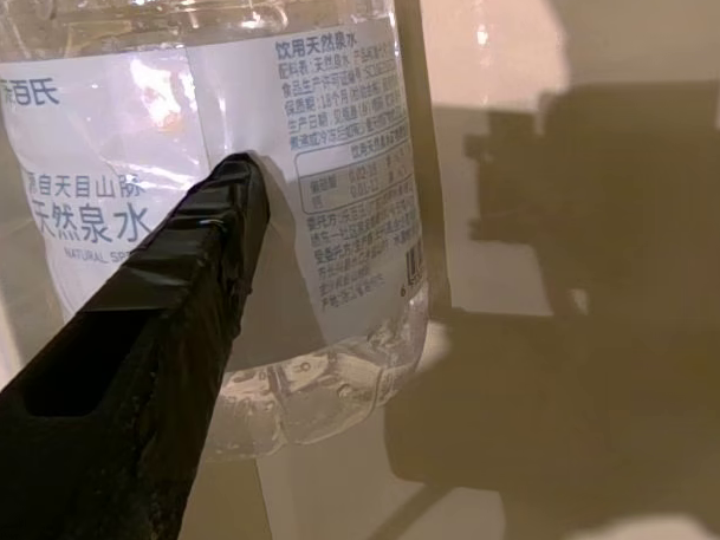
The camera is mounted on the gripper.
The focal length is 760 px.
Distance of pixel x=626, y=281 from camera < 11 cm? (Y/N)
N.
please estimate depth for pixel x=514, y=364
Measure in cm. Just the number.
18.0
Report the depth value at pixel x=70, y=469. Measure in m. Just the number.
0.073
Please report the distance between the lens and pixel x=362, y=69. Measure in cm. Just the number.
13.8
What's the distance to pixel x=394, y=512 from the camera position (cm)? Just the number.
21.5
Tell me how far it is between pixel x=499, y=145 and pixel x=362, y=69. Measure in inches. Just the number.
1.4
